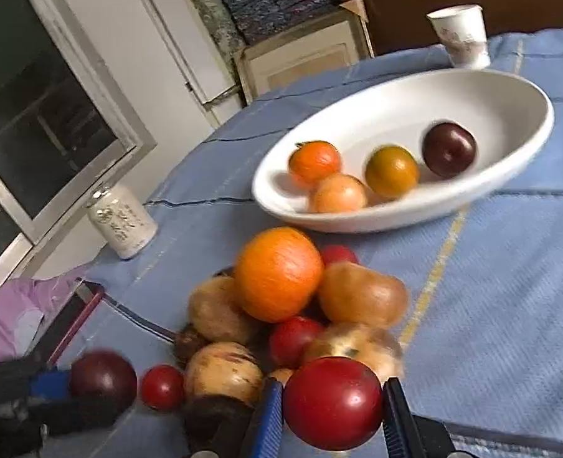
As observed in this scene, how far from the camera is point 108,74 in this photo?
1357 mm

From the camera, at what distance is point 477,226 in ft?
0.710

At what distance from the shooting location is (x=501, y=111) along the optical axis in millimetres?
291

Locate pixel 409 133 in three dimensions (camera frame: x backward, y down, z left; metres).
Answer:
(-0.344, -0.094, -0.118)

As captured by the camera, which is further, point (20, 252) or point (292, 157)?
point (20, 252)

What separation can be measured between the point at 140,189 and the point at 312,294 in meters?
1.437

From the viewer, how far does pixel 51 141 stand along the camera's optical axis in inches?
51.60

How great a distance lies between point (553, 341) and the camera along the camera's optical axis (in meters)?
0.135

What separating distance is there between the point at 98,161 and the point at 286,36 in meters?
0.919

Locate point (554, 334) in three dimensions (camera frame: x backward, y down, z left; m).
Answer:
(-0.137, 0.044, -0.124)

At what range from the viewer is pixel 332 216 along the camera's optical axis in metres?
0.229

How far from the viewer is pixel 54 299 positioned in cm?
86.2

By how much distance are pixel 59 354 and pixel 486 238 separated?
0.447 meters

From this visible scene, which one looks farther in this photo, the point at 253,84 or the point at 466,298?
the point at 253,84

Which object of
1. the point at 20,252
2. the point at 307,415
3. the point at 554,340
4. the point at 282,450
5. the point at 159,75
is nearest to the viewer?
the point at 307,415

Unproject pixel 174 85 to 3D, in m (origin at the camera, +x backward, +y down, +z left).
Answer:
(-1.552, -0.632, 0.476)

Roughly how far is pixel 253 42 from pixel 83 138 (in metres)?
0.895

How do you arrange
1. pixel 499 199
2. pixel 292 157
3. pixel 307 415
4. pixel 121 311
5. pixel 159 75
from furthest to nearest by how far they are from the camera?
pixel 159 75, pixel 121 311, pixel 292 157, pixel 499 199, pixel 307 415

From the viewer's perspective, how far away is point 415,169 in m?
0.247

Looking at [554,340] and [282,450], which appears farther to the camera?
[282,450]

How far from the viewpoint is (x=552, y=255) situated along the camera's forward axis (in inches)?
6.71

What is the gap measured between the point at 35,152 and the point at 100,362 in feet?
4.774

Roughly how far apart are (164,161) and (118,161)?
0.648ft
